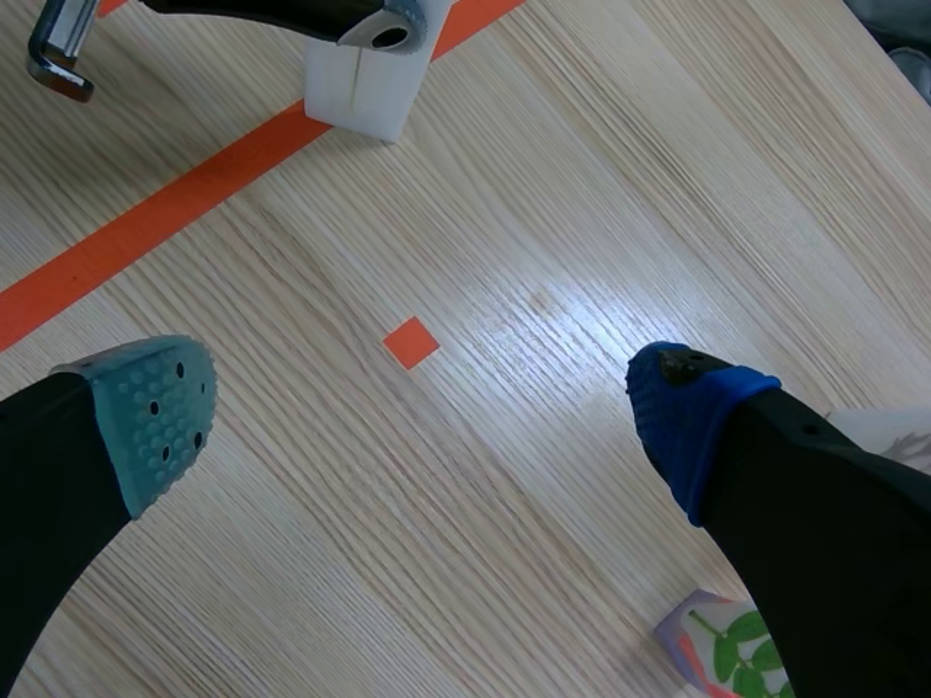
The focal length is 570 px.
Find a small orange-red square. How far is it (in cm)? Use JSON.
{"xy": [410, 342], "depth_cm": 27.2}
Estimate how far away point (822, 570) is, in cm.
7.1
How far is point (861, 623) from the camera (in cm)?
6.6
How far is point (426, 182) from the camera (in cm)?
28.8
